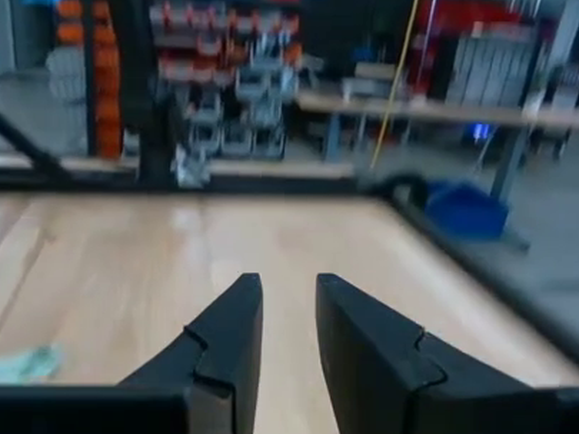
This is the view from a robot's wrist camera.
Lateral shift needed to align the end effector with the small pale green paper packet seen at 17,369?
Best guess: 17.8 centimetres left.
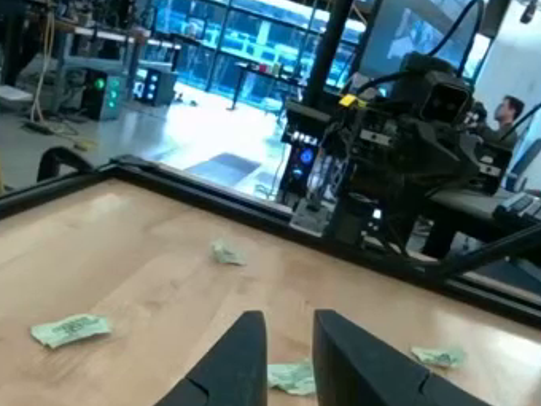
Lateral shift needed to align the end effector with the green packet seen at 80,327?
Best guess: 13.6 centimetres left.
